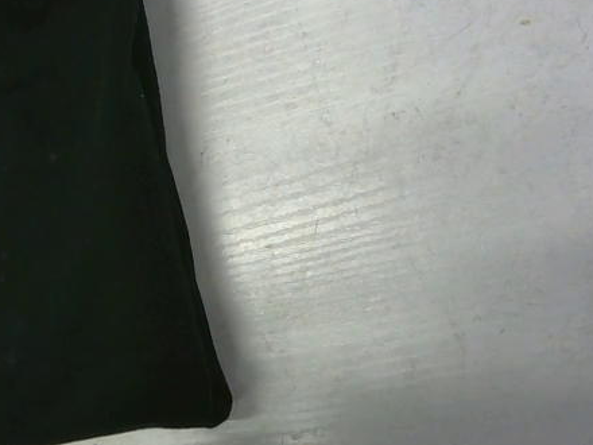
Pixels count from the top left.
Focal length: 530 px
pixel (46, 393) depth estimate: 17 cm
pixel (181, 170) depth estimate: 17 cm
pixel (236, 402) depth estimate: 17 cm
